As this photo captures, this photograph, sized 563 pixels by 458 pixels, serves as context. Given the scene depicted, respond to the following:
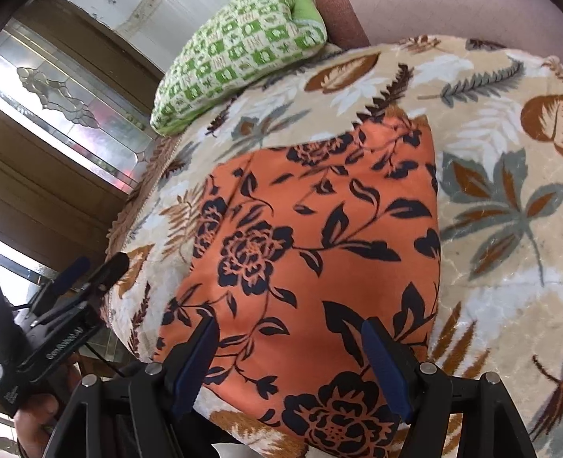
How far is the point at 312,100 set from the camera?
0.371 m

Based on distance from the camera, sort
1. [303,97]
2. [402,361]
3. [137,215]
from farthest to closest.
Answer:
[137,215]
[303,97]
[402,361]

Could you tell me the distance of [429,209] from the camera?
0.477 ft

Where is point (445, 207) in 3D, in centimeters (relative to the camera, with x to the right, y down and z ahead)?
(14.8, -2.3, 18.3)

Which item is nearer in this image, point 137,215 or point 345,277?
point 345,277

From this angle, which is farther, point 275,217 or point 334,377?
point 275,217

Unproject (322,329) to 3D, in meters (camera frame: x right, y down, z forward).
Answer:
(0.026, 0.063, 0.142)

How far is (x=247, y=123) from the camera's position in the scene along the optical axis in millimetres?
433

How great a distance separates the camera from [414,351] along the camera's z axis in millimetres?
113

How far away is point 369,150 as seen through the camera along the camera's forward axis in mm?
207

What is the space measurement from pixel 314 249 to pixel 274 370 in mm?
92

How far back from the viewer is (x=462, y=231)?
0.542 ft

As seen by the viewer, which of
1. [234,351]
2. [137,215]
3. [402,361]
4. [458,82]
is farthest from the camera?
[137,215]

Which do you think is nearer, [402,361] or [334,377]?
[402,361]

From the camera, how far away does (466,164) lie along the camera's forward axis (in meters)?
0.188

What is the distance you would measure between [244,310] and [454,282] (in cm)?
17.4

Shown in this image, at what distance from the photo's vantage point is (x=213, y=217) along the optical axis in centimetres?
24.7

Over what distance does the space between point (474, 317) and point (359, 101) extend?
1.024 feet

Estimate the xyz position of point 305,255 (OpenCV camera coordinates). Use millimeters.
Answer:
(18, 19, 176)

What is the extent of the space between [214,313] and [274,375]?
0.084 metres

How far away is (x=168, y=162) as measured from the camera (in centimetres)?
57.9

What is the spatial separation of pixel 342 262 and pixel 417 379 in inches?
3.95

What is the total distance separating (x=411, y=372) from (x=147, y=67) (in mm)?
1366
